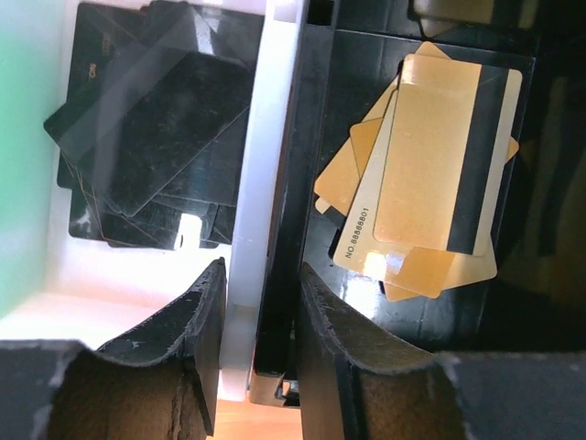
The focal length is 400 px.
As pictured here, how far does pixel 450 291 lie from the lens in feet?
0.68

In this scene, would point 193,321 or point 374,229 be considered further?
point 374,229

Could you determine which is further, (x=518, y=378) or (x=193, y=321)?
(x=193, y=321)

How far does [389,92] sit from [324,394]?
0.526 feet

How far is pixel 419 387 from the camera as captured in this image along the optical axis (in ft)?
0.14

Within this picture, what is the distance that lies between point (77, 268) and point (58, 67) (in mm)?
107

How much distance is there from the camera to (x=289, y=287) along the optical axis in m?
0.13

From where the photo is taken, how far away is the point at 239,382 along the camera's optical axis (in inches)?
4.89

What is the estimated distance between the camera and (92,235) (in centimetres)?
20.5

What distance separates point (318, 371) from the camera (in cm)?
8.6

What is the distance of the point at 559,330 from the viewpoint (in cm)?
17.5

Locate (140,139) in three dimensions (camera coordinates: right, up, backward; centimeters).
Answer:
(-7.8, 4.1, -19.8)

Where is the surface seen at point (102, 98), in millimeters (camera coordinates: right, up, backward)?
(-99, 63, -197)

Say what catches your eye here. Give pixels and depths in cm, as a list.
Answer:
- black tray [346,92]: 19.7 cm
- white tray [135,284]: 20.8 cm
- credit cards [144,147]: 19.8 cm

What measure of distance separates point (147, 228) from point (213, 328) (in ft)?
0.39

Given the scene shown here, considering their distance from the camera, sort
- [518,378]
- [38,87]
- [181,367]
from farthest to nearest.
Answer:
[38,87]
[181,367]
[518,378]

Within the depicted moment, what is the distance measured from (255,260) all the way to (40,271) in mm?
154

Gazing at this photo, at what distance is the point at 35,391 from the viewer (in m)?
0.03
